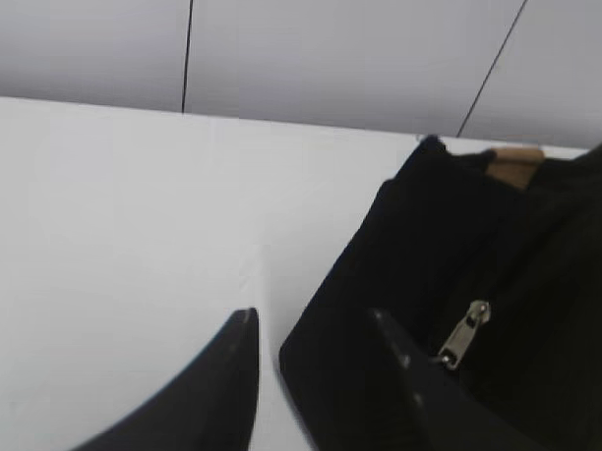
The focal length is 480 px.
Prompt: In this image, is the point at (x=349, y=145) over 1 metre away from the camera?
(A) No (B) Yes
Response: (A) No

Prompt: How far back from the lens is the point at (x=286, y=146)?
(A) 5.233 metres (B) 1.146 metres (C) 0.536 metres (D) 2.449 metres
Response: (C) 0.536 metres

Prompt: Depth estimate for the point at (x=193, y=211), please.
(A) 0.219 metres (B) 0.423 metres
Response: (B) 0.423 metres

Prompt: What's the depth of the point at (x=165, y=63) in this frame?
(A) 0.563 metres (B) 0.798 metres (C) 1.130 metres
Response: (A) 0.563 metres

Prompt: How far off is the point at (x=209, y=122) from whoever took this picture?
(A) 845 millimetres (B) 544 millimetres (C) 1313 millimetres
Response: (B) 544 millimetres

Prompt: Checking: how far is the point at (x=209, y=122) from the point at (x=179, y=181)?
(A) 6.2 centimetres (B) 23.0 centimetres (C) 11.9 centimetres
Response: (C) 11.9 centimetres

